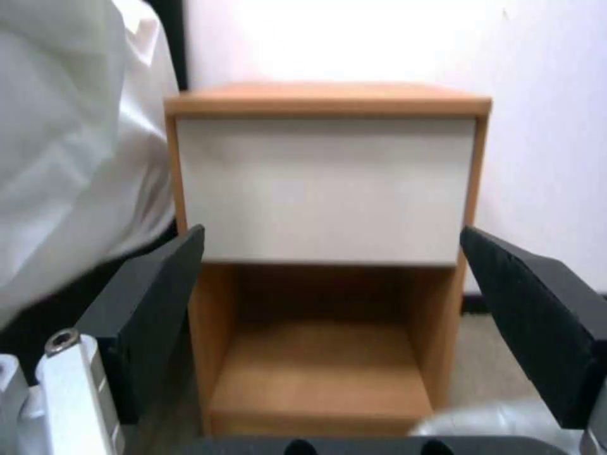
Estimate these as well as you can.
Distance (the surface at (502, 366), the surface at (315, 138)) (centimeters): 61
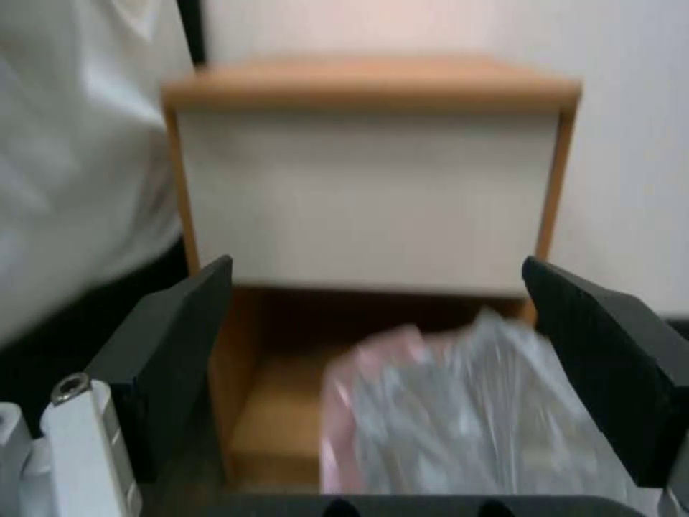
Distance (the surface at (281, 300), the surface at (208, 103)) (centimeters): 45
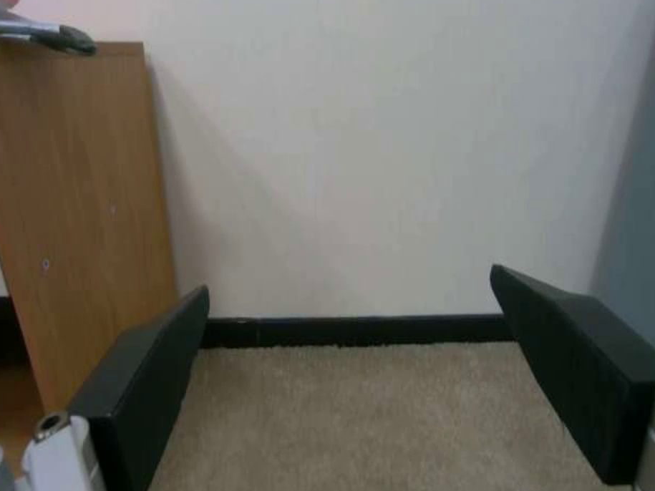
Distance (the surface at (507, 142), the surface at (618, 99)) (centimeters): 19
